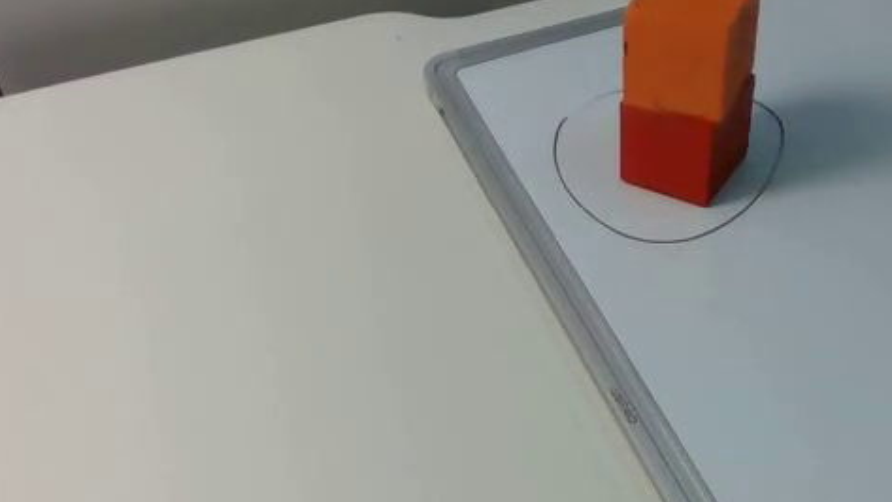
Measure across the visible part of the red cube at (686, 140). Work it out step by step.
Physical size ≈ 6.5 cm
Opposite edges: (621, 140), (747, 140)
Size in the image = 747 - 621 = 126 px
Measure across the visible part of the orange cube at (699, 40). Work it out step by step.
Physical size ≈ 6.1 cm
Opposite edges: (624, 28), (753, 50)
Size in the image = sqrt((753 - 624)^2 + (50 - 28)^2) = 131 px
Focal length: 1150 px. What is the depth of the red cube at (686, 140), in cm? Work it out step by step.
Depth = focal length * physical size / size in the image = 1150 * 6.5 / 126 = 59.3 cm
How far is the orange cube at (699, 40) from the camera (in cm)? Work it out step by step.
Depth = focal length * physical size / size in the image = 1150 * 6.1 / 131 = 53.5 cm
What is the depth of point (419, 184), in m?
0.618
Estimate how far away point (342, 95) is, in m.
0.678
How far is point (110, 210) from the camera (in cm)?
61.6
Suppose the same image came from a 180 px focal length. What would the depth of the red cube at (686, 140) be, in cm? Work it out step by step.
Depth = focal length * physical size / size in the image = 180 * 6.5 / 126 = 9.3 cm
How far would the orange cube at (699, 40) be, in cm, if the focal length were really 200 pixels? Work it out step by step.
Depth = focal length * physical size / size in the image = 200 * 6.1 / 131 = 9.3 cm
